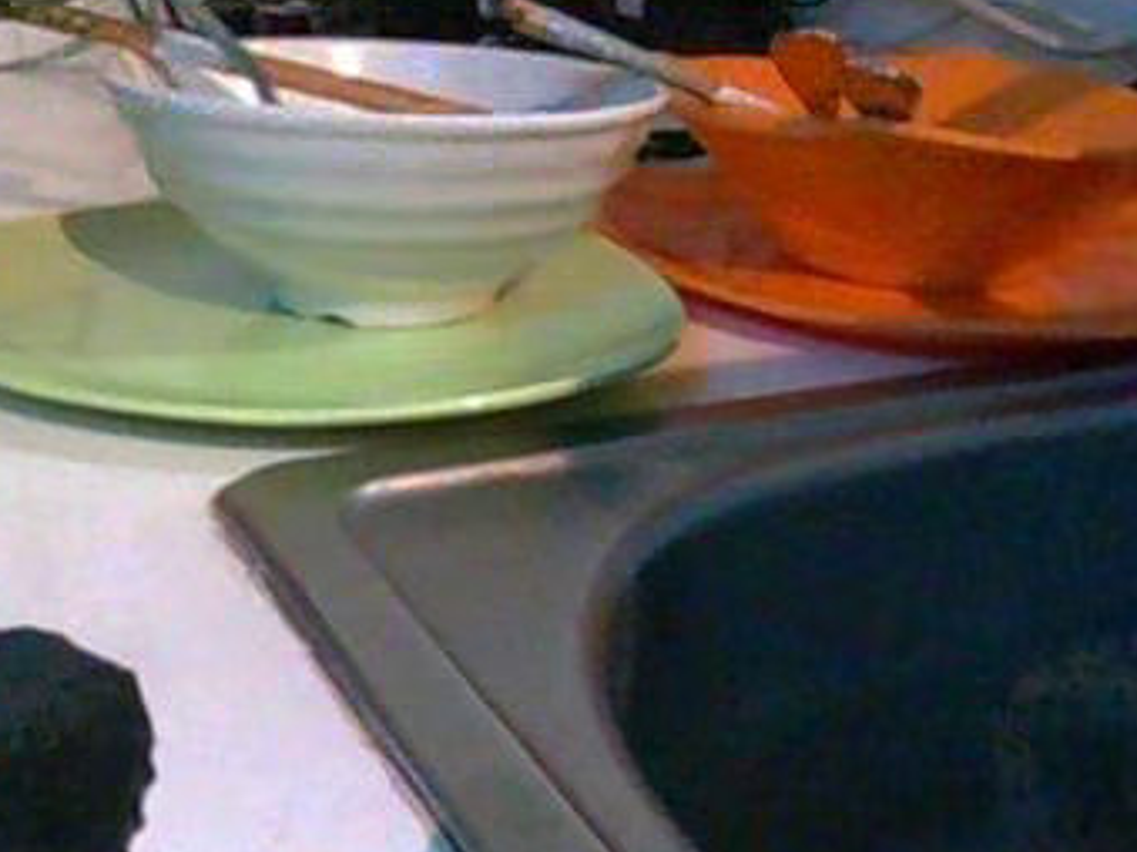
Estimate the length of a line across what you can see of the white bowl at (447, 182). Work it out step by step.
Physical size ≈ 12.3 cm
Opposite edges: (155, 182), (612, 182)
Size in pixels = 612 - 155 = 457 px
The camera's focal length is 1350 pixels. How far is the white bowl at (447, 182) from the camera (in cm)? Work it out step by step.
Distance from the camera = focal length · physical size / size in pixels = 1350 · 12.3 / 457 = 36.3 cm
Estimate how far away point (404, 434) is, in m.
0.325
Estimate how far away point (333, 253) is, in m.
0.355
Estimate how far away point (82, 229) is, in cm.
44.5
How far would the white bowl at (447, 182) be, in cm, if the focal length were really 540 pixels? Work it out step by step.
Distance from the camera = focal length · physical size / size in pixels = 540 · 12.3 / 457 = 14.5 cm
